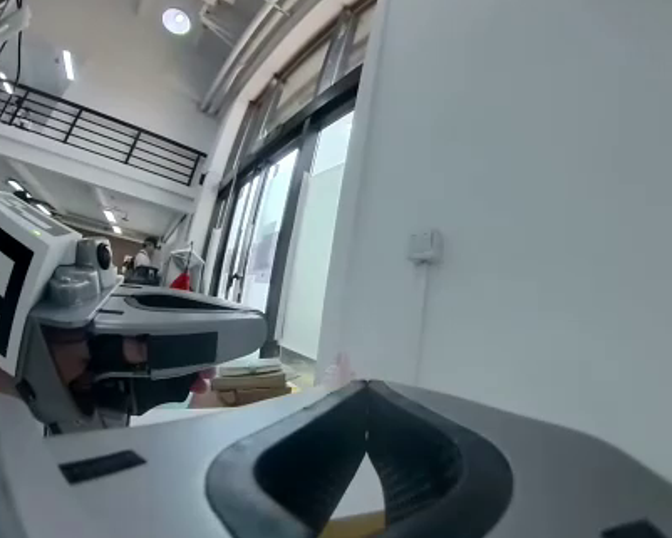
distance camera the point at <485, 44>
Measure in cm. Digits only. 57.1
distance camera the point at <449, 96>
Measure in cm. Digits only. 65.8
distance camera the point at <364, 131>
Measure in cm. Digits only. 92.7
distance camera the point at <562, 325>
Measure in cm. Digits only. 36.5
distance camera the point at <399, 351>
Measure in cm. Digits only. 64.8
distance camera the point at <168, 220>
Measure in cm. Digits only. 493.0
